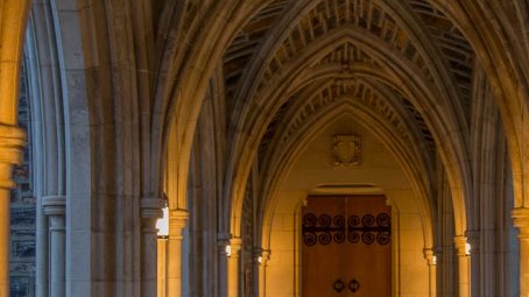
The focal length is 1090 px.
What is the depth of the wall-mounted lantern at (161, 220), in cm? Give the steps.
Endpoints: (164, 206), (164, 238)
Real size ≈ 27.6 cm
Apparent size = 238 − 206 = 32 px
Distance from the camera = focal length × real size / apparent size = 1090 × 27.6 / 32 = 940.1 cm
